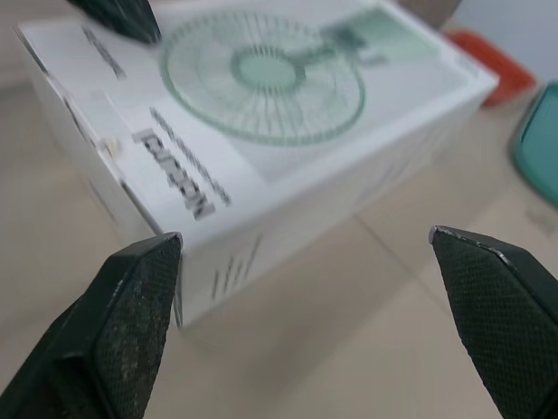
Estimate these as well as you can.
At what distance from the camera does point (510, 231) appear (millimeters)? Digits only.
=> 301
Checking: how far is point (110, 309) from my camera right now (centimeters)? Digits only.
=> 6.1
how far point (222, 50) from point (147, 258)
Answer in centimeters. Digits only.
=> 16.0
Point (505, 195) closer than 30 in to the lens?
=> yep
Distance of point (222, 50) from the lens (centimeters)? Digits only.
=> 20.1
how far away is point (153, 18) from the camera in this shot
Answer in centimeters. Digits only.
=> 18.9
